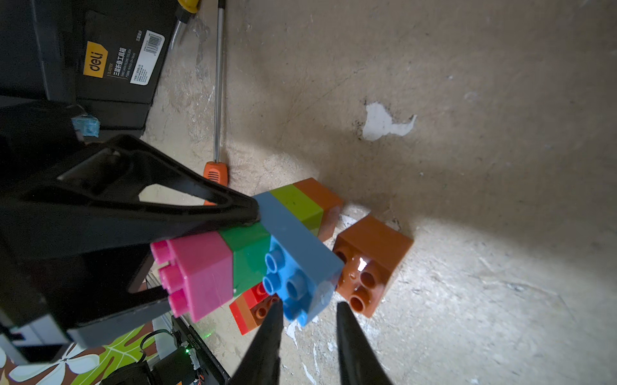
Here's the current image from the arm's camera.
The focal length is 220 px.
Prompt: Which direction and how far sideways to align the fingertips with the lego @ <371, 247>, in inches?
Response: The left/right displacement of the lego @ <371, 247> relative to the tool tip is 1.3 inches to the right.

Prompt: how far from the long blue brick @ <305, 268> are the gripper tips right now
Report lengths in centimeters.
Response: The separation between the fingertips and the long blue brick @ <305, 268> measures 1.9 centimeters.

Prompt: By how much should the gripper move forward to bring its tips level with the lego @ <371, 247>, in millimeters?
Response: Along the gripper's pointing direction, the lego @ <371, 247> lies ahead of the fingertips by 26 millimeters.

